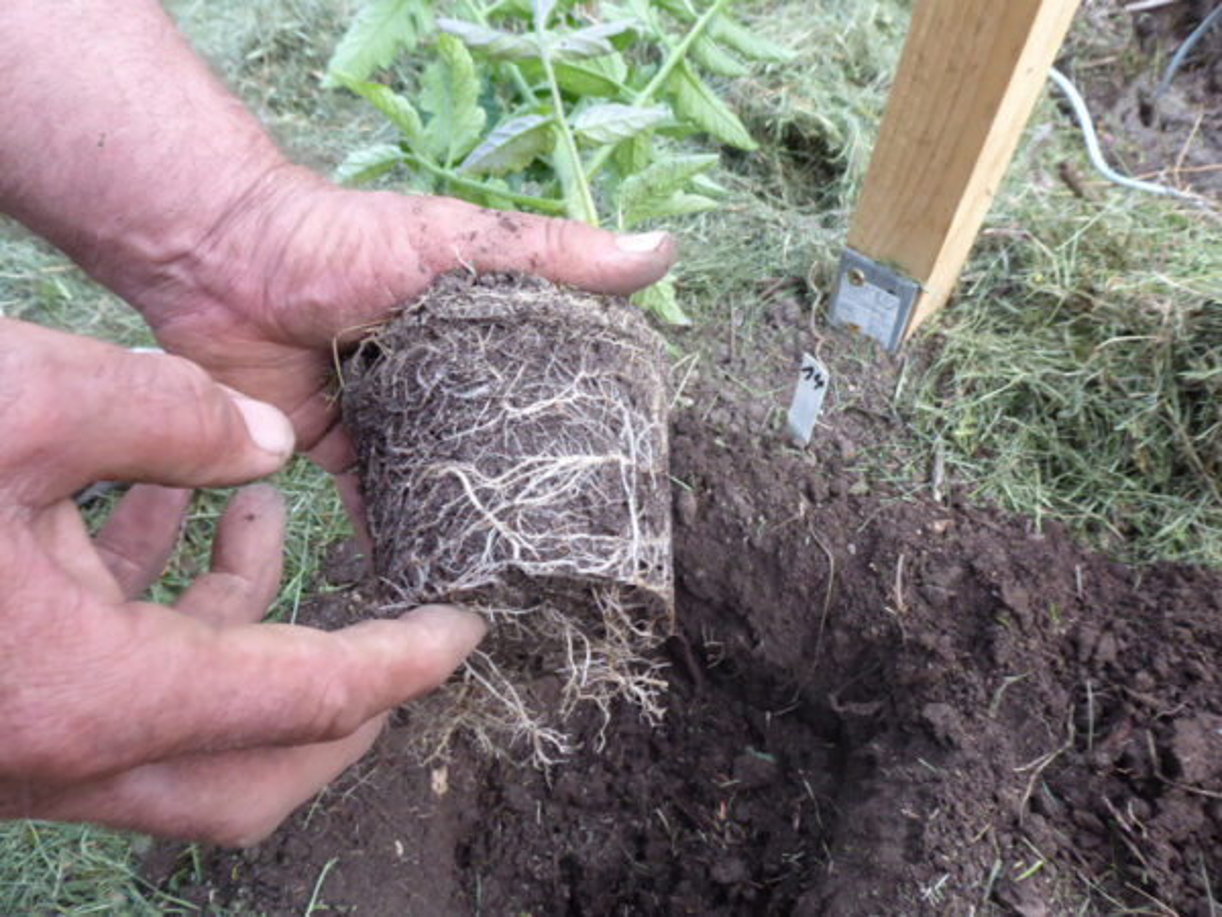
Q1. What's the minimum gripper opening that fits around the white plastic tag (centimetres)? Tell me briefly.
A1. Around 1.7cm across.

